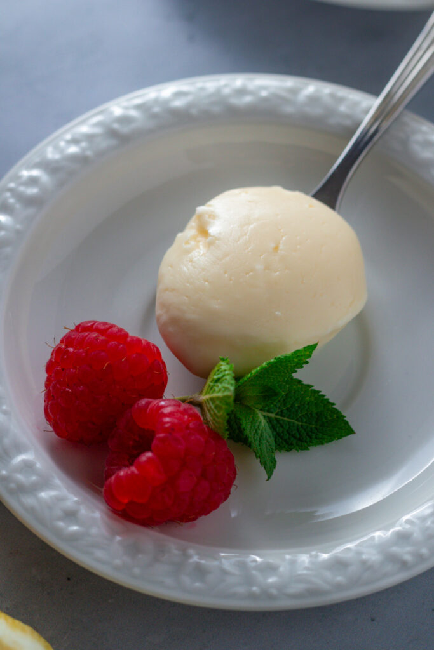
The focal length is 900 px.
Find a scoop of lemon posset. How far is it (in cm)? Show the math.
Location: (258, 278)
Endpoints: (158, 323), (355, 237)
Size in pixels = √((355 - 158)² + (323 - 237)²) = 215 px
Actual size ≈ 4.2 cm
Distance from the camera = focal length × actual size / size in pixels = 900 × 4.2 / 215 = 17.6 cm
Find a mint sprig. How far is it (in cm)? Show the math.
Location: (271, 407)
Endpoints: (182, 398), (351, 428)
Size in pixels = √((351 - 182)² + (428 - 398)²) = 172 px
Actual size ≈ 3.2 cm
Distance from the camera = focal length × actual size / size in pixels = 900 × 3.2 / 172 = 16.7 cm
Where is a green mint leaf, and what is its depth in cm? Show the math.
Location: (302, 417)
Endpoints: (251, 405), (352, 430)
Size in pixels = √((352 - 251)² + (430 - 405)²) = 104 px
Actual size ≈ 2.0 cm
Distance from the camera = focal length × actual size / size in pixels = 900 × 2.0 / 104 = 17.3 cm
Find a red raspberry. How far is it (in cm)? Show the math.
Location: (166, 464)
Endpoints: (108, 444), (231, 486)
Size in pixels = √((231 - 108)² + (486 - 444)²) = 130 px
Actual size ≈ 2.2 cm
Distance from the camera = focal length × actual size / size in pixels = 900 × 2.2 / 130 = 15.2 cm
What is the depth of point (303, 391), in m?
0.173
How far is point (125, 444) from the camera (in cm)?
15.7
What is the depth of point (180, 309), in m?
0.174
